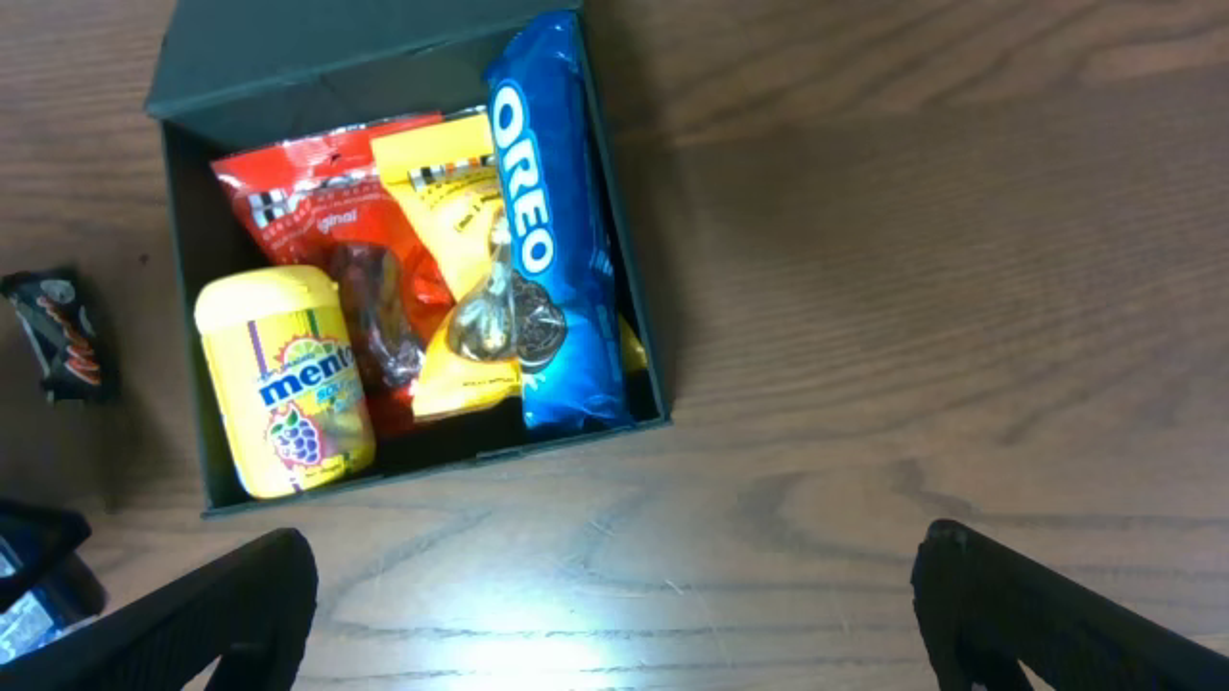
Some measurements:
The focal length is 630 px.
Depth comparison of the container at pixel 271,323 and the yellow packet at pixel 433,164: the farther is the yellow packet.
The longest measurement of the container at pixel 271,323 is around 8.9 cm.
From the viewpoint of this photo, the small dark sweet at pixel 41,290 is 33.4 cm away.
